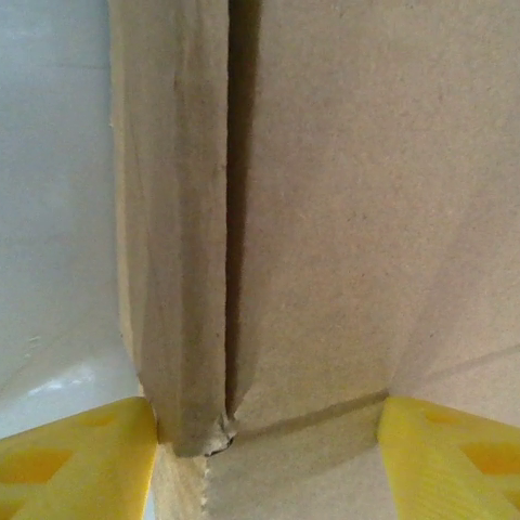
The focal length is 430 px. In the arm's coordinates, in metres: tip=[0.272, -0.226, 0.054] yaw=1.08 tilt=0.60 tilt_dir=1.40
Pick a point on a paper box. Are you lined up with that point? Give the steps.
Paper box: pixel (368, 195)
Going straight down, the gripper lands at: (268, 417)
Offset right in the picture ≈ 0.018 m
Offset up in the picture ≈ 0.048 m
Picture right, in the arm's axes = (cos(yaw), sin(yaw)) = (cos(1.08), sin(1.08)) = (0.471, 0.882)
Picture up, in the arm's axes = (-sin(yaw), cos(yaw)) = (-0.882, 0.471)
Move = offset right · picture right + offset up · picture up = 0.018 · (0.471, 0.882) + 0.048 · (-0.882, 0.471) = (-0.034, 0.038) m
Target = tip + move = (0.272, -0.226) + (-0.034, 0.038) = (0.238, -0.188) m
Distance to move = √((-0.034)² + 0.038²) = 0.051 m
Lined up (within 0.02 m)? 0.051 ≥ 0.02, so no
